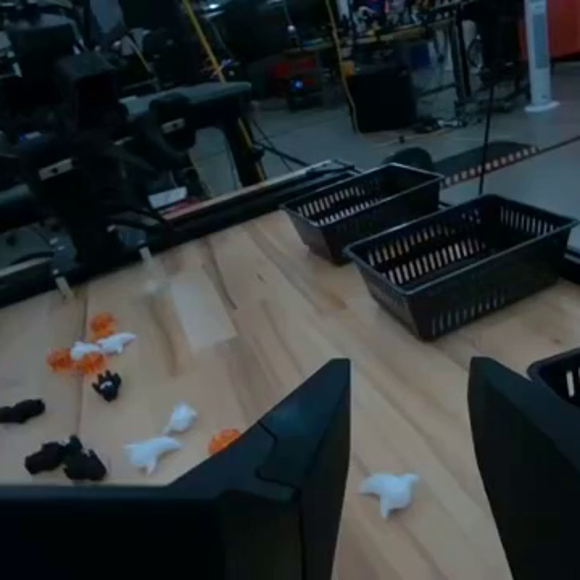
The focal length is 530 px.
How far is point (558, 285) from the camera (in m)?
0.420
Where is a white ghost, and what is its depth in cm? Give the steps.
Pixel: (389, 485)
Edges: (381, 474), (407, 505)
Size in pixels = sqrt((407 - 381)^2 + (505 - 474)^2) = 40 px
Actual size: about 2.2 cm
Distance = focal length * actual size / size in pixels = 530 * 2.2 / 40 = 29.1 cm
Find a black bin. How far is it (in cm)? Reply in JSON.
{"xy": [468, 279], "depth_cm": 37.0}
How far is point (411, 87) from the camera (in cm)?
411.3
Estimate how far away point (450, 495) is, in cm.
26.8
